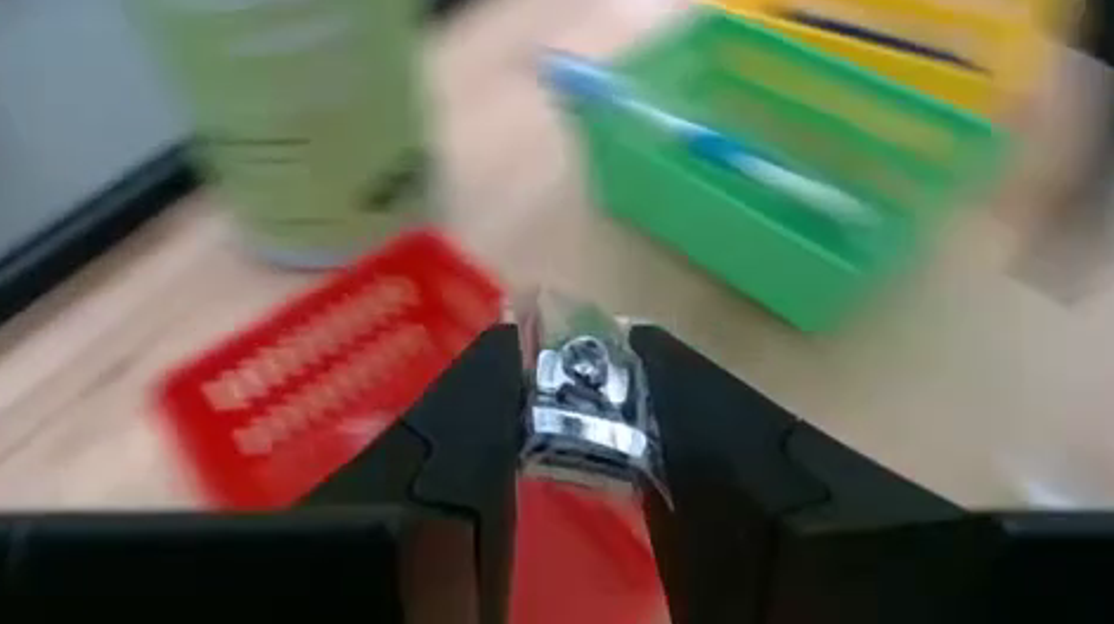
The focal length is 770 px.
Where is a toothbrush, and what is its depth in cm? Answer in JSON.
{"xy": [585, 81], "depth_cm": 32.1}
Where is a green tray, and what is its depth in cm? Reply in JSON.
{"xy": [907, 152], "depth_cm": 33.5}
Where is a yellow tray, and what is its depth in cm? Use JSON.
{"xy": [933, 15], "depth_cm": 42.8}
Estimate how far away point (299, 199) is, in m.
0.316
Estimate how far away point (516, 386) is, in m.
0.088
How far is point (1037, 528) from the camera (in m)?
0.035
